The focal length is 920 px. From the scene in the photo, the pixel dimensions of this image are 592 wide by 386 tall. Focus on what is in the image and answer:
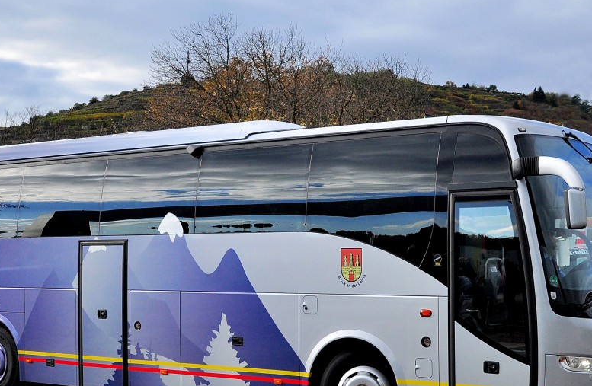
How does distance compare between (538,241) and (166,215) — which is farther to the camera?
(166,215)

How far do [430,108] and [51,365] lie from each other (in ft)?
139

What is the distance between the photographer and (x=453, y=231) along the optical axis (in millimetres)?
9467

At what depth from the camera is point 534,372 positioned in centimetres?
881

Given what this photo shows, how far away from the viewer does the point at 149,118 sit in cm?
3784

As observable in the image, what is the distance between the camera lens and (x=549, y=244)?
8.96 m

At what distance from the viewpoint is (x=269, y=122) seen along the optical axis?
1181 centimetres

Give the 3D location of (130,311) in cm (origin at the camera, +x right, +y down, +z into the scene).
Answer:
(-221, 158, 1222)

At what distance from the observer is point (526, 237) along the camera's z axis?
29.4ft

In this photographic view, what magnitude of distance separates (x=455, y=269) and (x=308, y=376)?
2259mm

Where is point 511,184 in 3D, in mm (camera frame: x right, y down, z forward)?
(2124, -83, 9145)

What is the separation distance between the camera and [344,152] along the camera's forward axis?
34.4 feet

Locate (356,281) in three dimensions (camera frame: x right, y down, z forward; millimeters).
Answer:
(659, 969, 10125)

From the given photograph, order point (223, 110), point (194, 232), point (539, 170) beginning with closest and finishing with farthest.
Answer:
1. point (539, 170)
2. point (194, 232)
3. point (223, 110)

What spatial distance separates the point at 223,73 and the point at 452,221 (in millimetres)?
29205

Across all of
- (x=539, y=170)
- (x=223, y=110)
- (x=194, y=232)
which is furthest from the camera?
(x=223, y=110)

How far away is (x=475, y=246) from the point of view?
30.6ft

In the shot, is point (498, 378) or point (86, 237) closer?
point (498, 378)

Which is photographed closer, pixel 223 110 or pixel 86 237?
pixel 86 237

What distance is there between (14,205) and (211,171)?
12.2 ft

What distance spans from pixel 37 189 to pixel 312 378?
531cm

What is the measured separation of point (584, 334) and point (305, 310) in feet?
10.3

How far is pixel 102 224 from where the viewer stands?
12.5 metres
